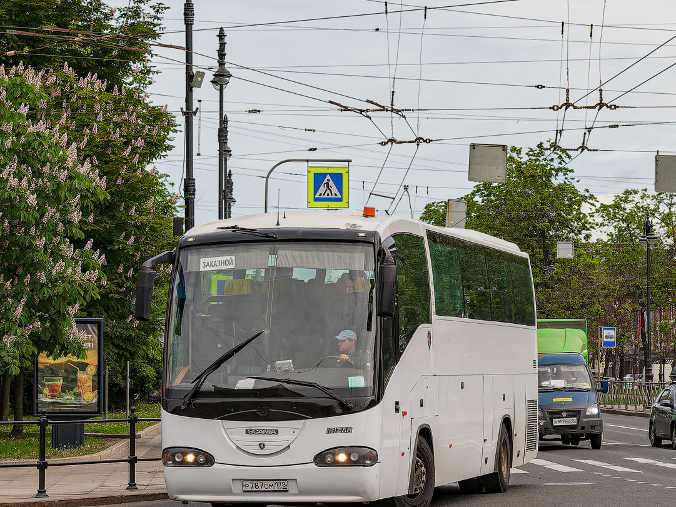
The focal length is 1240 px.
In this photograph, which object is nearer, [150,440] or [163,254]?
[163,254]

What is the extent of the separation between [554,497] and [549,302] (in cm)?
5375

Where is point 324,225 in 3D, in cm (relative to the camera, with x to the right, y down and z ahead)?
(-14, -30, 1351)

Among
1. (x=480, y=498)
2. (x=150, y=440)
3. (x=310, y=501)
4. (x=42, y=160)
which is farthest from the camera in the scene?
(x=150, y=440)

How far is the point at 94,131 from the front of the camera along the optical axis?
30522 mm

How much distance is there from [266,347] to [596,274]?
6074 cm

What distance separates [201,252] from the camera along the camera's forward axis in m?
13.5

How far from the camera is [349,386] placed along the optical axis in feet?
41.2

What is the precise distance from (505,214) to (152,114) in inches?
1430

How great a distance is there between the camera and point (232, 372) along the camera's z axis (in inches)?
499

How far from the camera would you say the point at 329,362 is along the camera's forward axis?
498 inches

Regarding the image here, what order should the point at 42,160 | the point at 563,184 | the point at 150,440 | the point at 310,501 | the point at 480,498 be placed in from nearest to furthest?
1. the point at 310,501
2. the point at 480,498
3. the point at 42,160
4. the point at 150,440
5. the point at 563,184

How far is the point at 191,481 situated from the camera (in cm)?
1263

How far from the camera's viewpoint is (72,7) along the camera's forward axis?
32.3 metres

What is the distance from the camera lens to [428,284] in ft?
48.9

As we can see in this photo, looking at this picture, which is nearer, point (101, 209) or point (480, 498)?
point (480, 498)

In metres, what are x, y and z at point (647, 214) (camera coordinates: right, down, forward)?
(16.34, -2.08, 65.46)

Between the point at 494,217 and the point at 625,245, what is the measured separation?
11016mm

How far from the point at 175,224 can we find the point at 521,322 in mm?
8748

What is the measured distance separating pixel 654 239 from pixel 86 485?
1791 inches

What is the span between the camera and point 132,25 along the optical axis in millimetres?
33406

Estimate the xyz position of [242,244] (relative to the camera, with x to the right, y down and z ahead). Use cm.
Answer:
(-103, -9, 1334)

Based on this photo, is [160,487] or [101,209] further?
[101,209]
